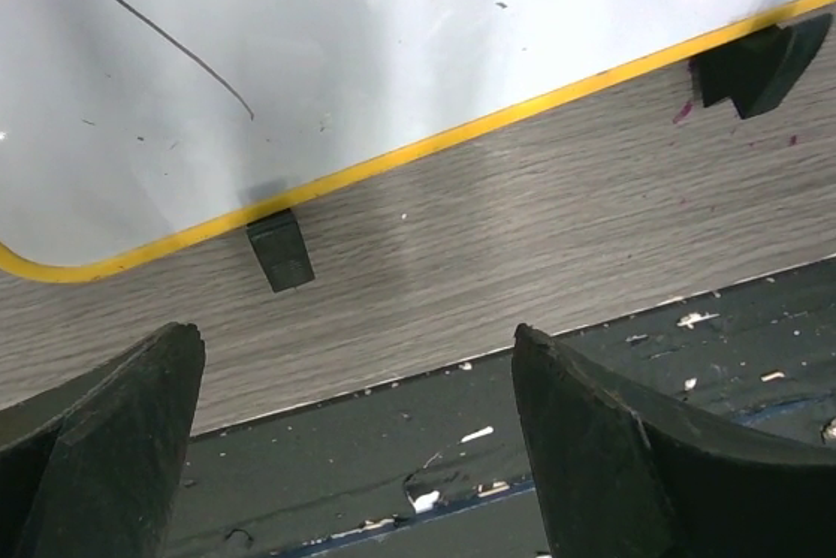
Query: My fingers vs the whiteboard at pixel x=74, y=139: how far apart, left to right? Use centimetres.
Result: left 5.9 cm
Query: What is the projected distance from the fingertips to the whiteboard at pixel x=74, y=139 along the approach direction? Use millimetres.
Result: 20 mm
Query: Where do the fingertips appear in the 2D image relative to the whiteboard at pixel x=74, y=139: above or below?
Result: below
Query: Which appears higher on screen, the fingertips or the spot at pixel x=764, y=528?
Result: the fingertips
